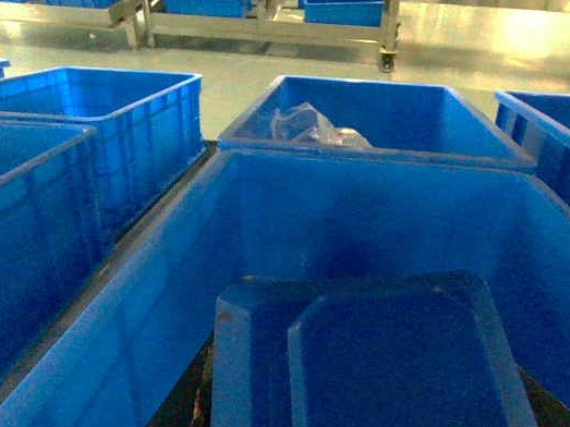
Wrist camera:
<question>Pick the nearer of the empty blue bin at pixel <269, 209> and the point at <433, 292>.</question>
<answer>The point at <433, 292>.</answer>
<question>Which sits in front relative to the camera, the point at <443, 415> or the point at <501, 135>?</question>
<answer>The point at <443, 415>.</answer>
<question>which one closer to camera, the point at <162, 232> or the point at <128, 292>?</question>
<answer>The point at <128, 292>.</answer>
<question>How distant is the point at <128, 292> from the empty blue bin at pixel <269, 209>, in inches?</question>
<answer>~10.2 in.</answer>
